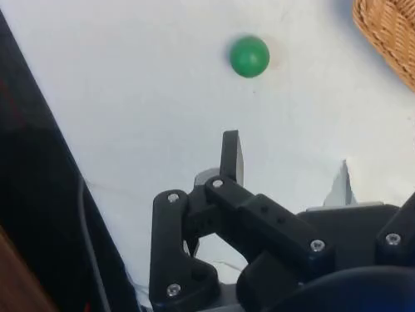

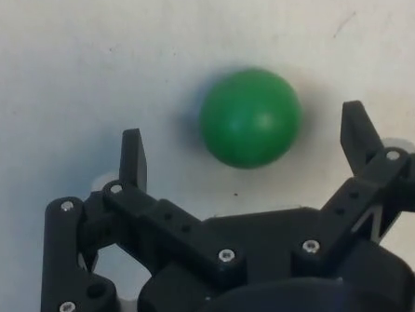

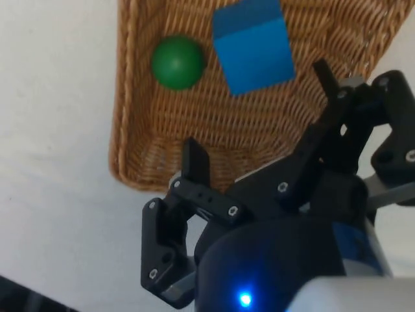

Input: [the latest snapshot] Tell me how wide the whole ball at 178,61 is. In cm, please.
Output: 4.2
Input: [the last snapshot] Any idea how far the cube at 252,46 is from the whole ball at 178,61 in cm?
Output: 6.1
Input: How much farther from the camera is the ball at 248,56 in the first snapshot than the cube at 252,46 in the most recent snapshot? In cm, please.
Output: 26.8
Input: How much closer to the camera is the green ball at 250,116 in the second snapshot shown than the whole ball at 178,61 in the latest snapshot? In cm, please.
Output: 7.4
